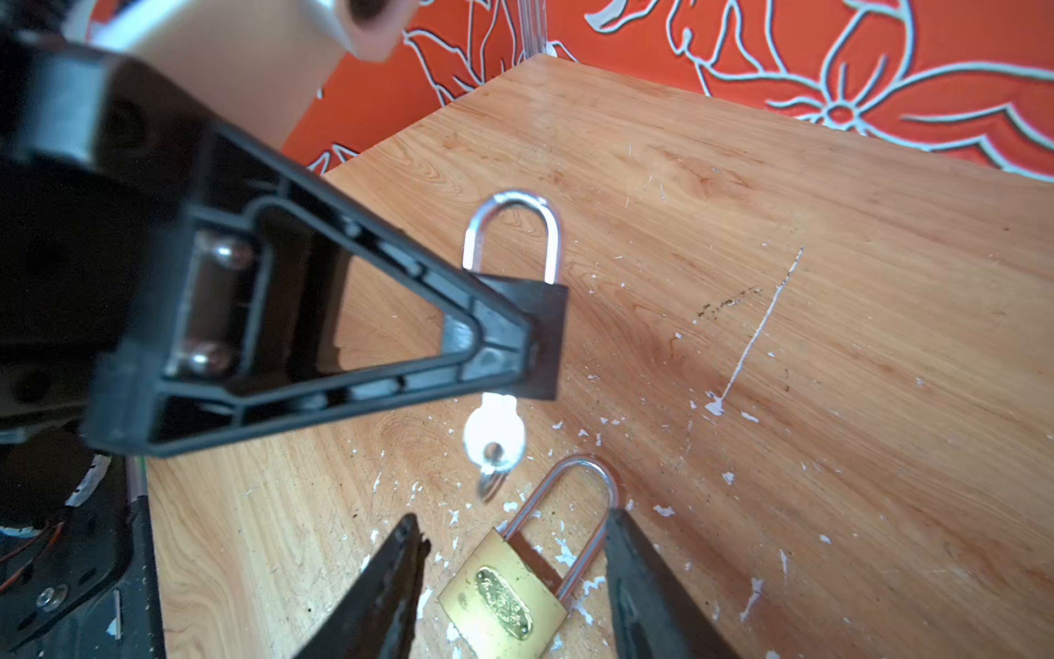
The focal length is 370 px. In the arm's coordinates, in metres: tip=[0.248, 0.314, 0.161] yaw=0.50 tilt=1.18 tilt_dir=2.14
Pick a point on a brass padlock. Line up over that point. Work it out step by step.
Brass padlock: pixel (506, 614)
Spot straight below the gripper: (555, 592)
Gap right in the image ≈ -0.026 m
Gap up in the image ≈ -0.008 m
Image right, in the arm's axes = (cos(yaw), sin(yaw)) = (cos(0.50), sin(0.50)) = (0.878, 0.479)
Image up, in the arm's axes = (-sin(yaw), cos(yaw)) = (-0.479, 0.878)
Move = gap right × image right + gap up × image up = -0.026 × (0.878, 0.479) + (-0.008) × (-0.479, 0.878) = (-0.019, -0.019) m
Target = tip + move = (0.248, 0.314) + (-0.019, -0.019) = (0.229, 0.295) m
Length of the move = √((-0.019)² + (-0.019)²) = 0.027 m
Lined up already (within 0.02 m)? 0.027 ≥ 0.02, so no
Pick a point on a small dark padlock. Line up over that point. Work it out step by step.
Small dark padlock: pixel (539, 298)
Spot straight below the gripper: (555, 592)
Gap right in the image ≈ 0.014 m (as if seen from straight overhead; perspective puts the point's pixel left of the landing spot)
Gap up in the image ≈ 0.042 m
Image right, in the arm's axes = (cos(yaw), sin(yaw)) = (cos(0.50), sin(0.50)) = (0.878, 0.479)
Image up, in the arm's axes = (-sin(yaw), cos(yaw)) = (-0.479, 0.878)
Move = gap right × image right + gap up × image up = 0.014 × (0.878, 0.479) + 0.042 × (-0.479, 0.878) = (-0.008, 0.044) m
Target = tip + move = (0.248, 0.314) + (-0.008, 0.044) = (0.240, 0.358) m
Length of the move = √((-0.008)² + 0.044²) = 0.045 m
Lined up already (within 0.02 m)? 0.045 ≥ 0.02, so no
